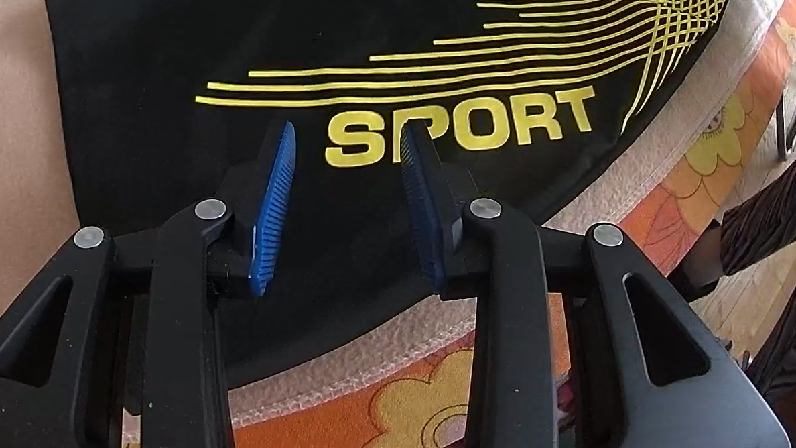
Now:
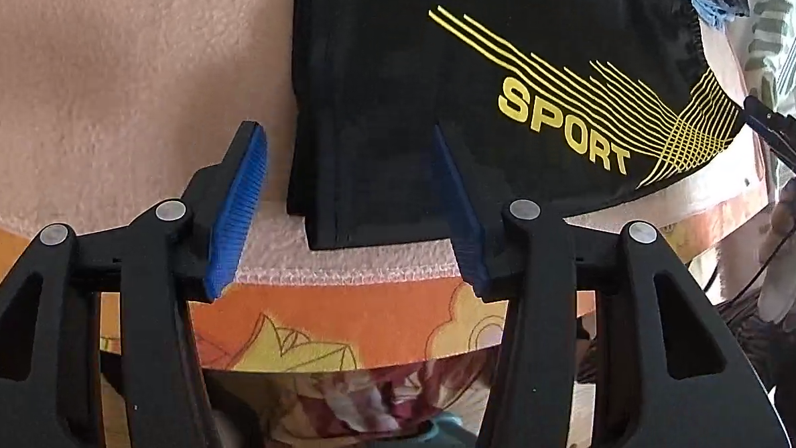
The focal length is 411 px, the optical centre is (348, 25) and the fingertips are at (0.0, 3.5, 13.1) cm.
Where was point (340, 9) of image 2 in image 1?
[101, 156]
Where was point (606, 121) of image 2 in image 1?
[537, 67]
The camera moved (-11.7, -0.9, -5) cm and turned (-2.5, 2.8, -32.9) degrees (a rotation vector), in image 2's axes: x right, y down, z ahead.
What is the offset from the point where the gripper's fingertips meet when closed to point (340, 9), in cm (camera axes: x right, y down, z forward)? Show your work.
In image 1: (101, 156)
Lens distortion: too large to triangulate
Estimated depth ~ 18.7 cm
Right of the camera = (x - centre x) * depth / focal length = (340 - 348) * 18.7 / 411 = -0.4 cm
Down from the camera = (y - centre y) * depth / focal length = (9 - 25) * 18.7 / 411 = -0.7 cm
From the fingertips = (right, down, depth) - fingertips = (-0.4, -0.7, 18.7) - (0.0, 3.5, 13.1) = (-0.4, -4.2, 5.6) cm
Would closing now pinch that exact spot? no
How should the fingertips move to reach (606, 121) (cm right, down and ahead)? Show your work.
In image 1: (537, 67)
Lens distortion: too large to triangulate
Estimated depth ~ 23.2 cm
Right of the camera ~ 17.4 cm
Down from the camera ~ 6.5 cm
From the fingertips = (right, down, depth) - fingertips = (17.4, 6.5, 23.2) - (0.0, 3.5, 13.1) = (17.4, 3.0, 10.1) cm
Would closing now pinch that exact spot? no
